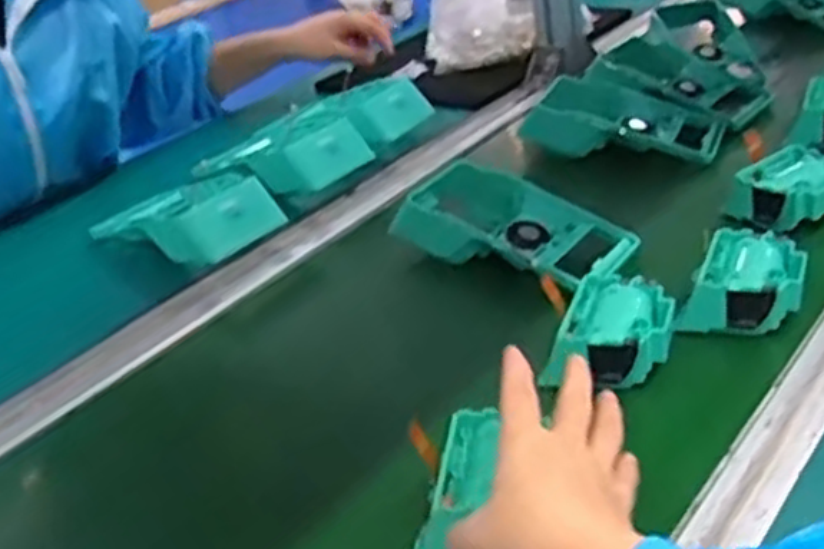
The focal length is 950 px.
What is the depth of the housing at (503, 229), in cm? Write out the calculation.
Edge pixels: (406, 198), (628, 259)
Real size ~ 18.0 cm
Size in the image = sqrt((628 - 406)**2 + (259 - 198)**2) = 230 px
Distance = focal length * real size / size in the image = 950 * 18.0 / 230 = 74.3 cm
